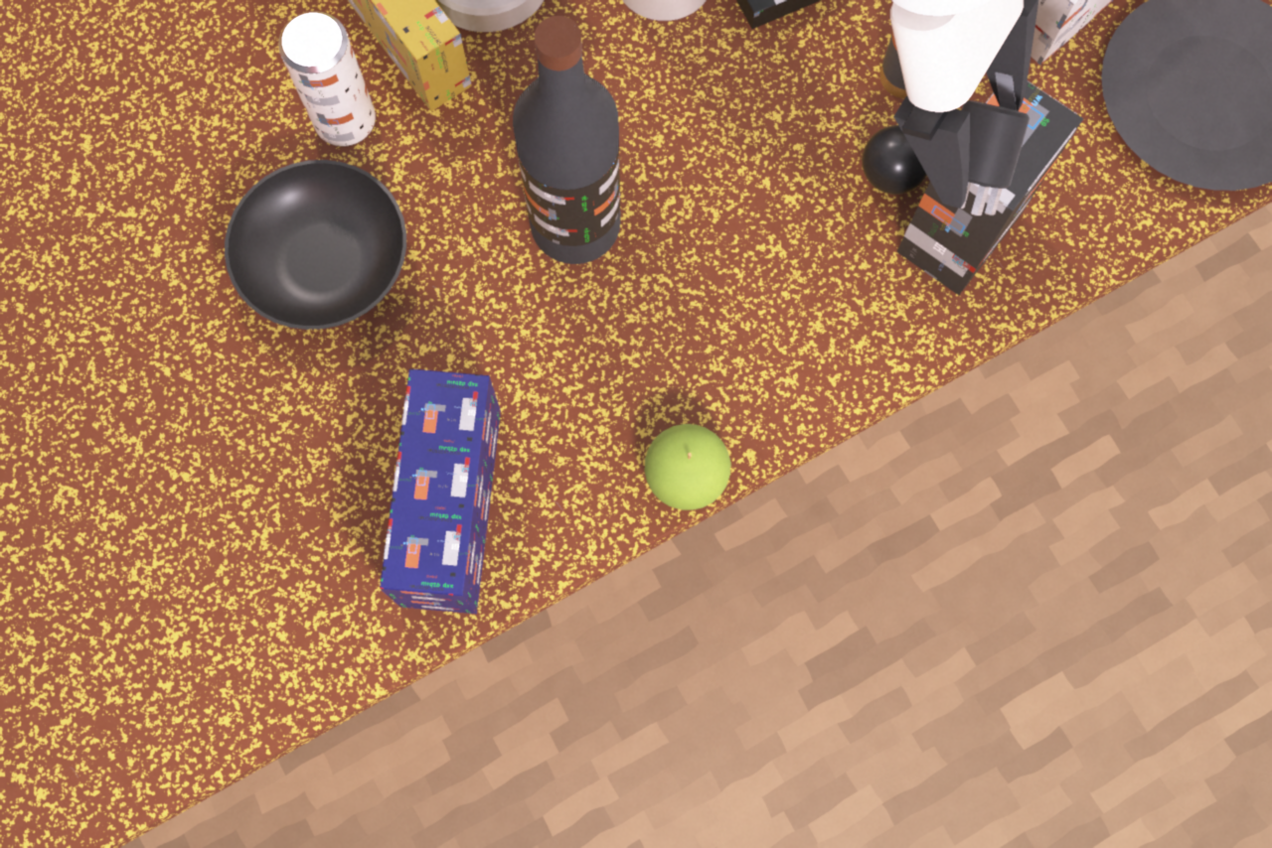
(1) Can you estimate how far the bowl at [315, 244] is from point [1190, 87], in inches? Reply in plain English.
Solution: Going straight from point [1190, 87] to the bowl at [315, 244] covers 29.8 inches.
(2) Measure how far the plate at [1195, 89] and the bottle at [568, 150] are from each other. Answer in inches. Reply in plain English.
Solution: Measured in 3D, the distance from the plate at [1195, 89] to the bottle at [568, 150] is 23.0 inches.
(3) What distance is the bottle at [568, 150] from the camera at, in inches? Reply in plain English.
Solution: The bottle at [568, 150] has a depth from the camera of 39.8 inches.
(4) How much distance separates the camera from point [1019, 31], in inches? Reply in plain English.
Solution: Measured from the camera, point [1019, 31] is 30.9 inches away.
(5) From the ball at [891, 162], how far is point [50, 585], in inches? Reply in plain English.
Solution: The vector from the ball at [891, 162] to point [50, 585] has a length of 29.5 inches.
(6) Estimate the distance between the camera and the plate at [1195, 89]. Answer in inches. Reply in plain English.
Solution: The camera is separated from the plate at [1195, 89] by 49.0 inches.
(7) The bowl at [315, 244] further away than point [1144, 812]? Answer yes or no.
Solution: No.
